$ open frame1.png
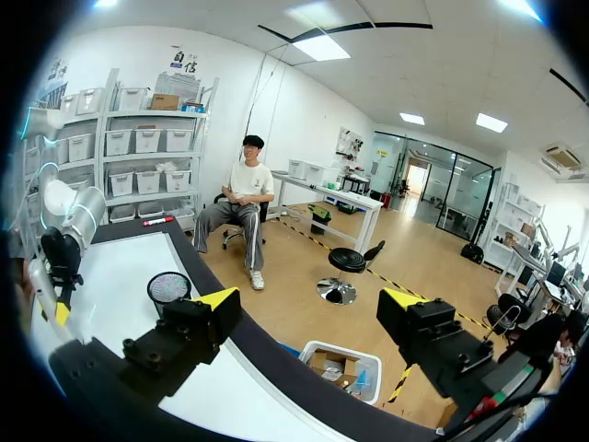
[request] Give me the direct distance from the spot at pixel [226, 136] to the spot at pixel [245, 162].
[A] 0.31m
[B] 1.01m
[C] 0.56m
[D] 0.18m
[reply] B
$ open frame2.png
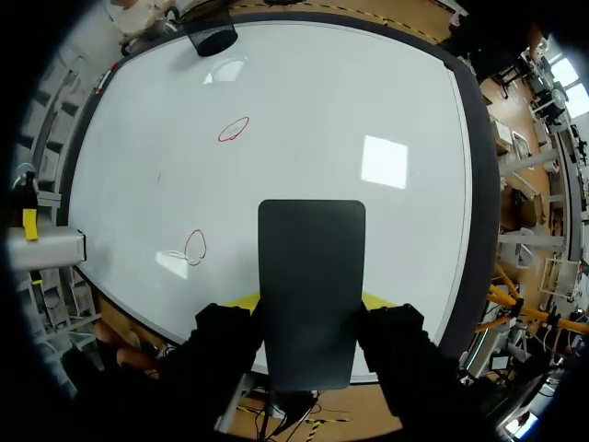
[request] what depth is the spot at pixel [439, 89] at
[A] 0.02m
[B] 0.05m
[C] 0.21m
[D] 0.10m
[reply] C
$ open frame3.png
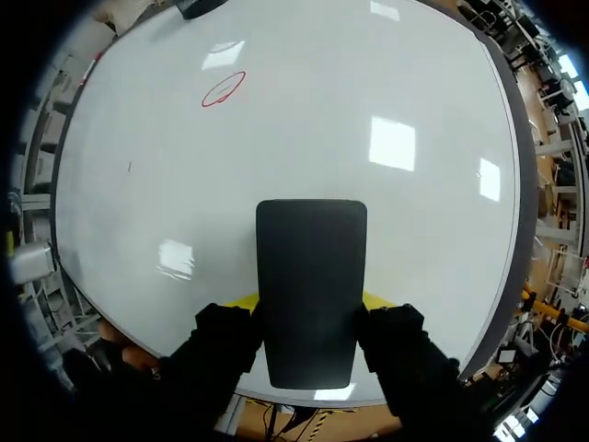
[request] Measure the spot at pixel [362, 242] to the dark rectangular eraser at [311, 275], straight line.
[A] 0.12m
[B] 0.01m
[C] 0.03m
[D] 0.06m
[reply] C
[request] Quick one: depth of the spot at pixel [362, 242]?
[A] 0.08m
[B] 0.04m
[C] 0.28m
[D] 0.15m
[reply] A
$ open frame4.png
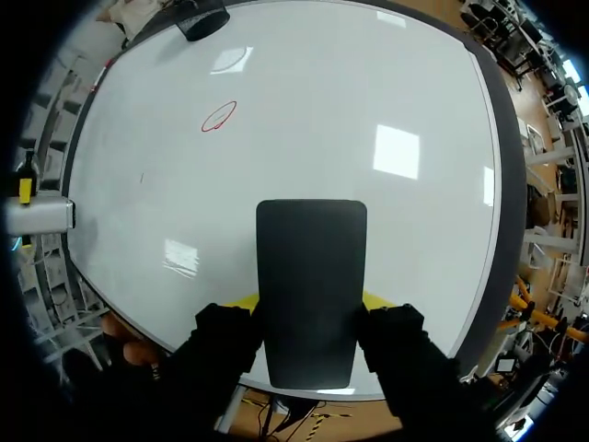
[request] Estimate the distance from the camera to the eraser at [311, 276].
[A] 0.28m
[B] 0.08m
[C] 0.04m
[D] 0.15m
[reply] B
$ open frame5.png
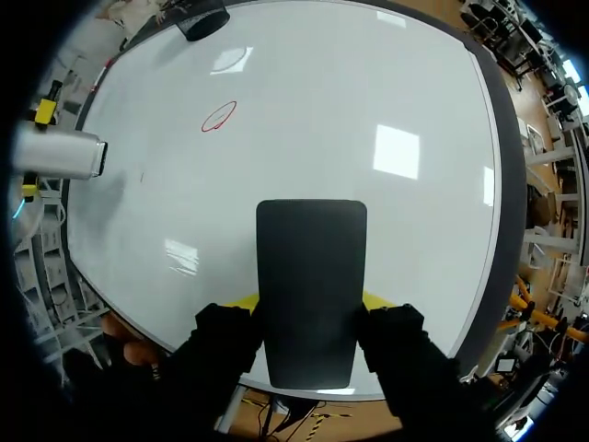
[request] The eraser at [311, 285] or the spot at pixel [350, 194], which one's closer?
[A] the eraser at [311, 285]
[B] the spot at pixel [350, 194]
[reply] A
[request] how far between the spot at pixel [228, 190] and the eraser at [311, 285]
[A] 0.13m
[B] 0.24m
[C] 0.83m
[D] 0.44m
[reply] A
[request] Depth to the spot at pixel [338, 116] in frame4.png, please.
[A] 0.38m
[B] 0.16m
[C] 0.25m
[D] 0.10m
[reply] B
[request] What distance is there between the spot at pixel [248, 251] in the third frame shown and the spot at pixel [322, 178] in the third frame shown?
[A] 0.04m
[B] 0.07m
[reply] B
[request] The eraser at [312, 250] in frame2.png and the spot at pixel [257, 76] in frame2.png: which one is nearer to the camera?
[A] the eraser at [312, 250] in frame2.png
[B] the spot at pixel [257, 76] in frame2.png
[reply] A
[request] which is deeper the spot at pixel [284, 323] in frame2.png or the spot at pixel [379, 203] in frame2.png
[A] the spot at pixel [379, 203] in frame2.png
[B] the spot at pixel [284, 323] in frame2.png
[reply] A
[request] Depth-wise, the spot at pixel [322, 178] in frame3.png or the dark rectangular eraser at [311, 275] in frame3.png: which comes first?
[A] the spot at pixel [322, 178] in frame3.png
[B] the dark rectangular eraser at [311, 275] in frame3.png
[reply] B
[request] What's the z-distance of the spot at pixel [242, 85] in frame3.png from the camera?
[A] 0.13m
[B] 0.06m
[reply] A
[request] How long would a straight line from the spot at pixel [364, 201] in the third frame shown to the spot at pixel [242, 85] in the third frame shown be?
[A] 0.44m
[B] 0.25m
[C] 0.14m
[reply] C
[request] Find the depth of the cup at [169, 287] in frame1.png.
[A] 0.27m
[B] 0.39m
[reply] A
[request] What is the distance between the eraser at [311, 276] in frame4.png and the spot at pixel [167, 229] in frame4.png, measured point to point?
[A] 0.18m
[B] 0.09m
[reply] A
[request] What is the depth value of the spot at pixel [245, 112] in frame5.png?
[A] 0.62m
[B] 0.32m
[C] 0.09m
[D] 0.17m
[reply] D
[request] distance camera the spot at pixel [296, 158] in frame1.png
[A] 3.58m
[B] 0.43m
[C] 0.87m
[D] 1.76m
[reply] A
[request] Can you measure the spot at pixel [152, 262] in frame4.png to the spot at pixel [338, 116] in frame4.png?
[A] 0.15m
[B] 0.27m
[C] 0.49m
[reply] B
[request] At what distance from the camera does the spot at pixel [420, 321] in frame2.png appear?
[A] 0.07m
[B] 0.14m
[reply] A
